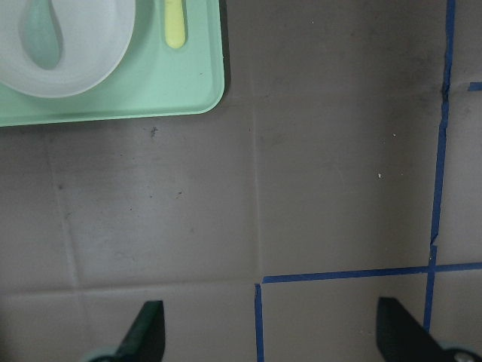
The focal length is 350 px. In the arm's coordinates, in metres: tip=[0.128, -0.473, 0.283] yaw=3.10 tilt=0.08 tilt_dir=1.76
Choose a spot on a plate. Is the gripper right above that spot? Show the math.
Plate: at (83, 45)
Where the gripper would land: (249, 188)
Offset right in the picture: about -0.184 m
Offset up in the picture: about 0.170 m
Picture right, in the arm's axes = (cos(yaw), sin(yaw)) = (cos(3.10), sin(3.10)) = (-0.999, 0.042)
Picture up, in the arm's axes = (-sin(yaw), cos(yaw)) = (-0.042, -0.999)
Move = offset right * picture right + offset up * picture up = -0.184 * (-0.999, 0.042) + 0.170 * (-0.042, -0.999) = (0.177, -0.178) m
Goal = tip + move = (0.128, -0.473) + (0.177, -0.178) = (0.305, -0.651) m
Length of the move = sqrt(0.177^2 + (-0.178)^2) = 0.251 m
Lined up (within 0.02 m)? 0.251 >= 0.02, so no
